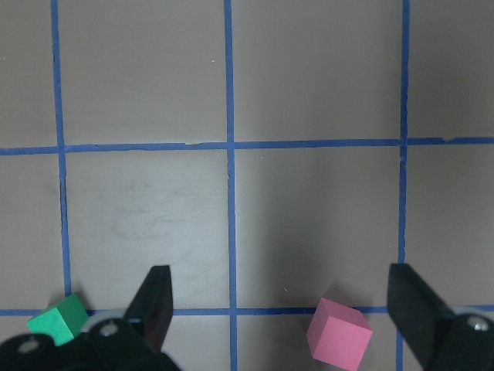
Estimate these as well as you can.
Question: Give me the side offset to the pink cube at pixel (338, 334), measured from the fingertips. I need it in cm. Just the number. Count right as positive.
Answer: +9.1

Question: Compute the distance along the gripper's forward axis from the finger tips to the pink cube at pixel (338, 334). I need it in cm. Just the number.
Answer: 26.5

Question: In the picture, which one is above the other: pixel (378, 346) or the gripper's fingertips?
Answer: the gripper's fingertips

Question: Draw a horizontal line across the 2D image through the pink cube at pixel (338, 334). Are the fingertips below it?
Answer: no

